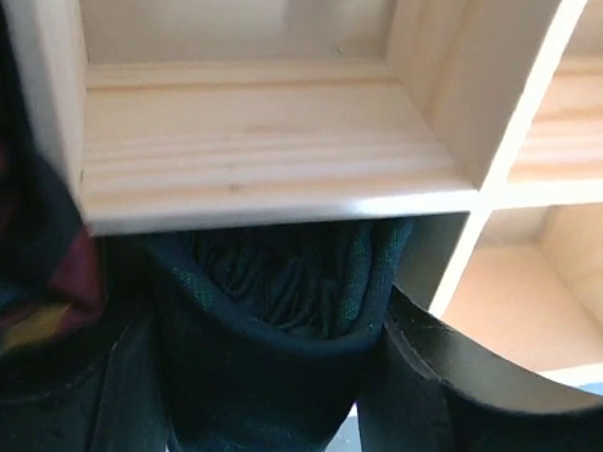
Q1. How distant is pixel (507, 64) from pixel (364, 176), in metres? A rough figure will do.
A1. 0.03

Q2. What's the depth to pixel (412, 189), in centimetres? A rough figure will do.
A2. 10

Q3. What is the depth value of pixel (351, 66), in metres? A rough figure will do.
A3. 0.13

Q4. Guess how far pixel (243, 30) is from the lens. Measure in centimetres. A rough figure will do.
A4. 13

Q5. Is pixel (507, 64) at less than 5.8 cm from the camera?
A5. No.

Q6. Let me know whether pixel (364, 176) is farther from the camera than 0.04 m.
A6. Yes.

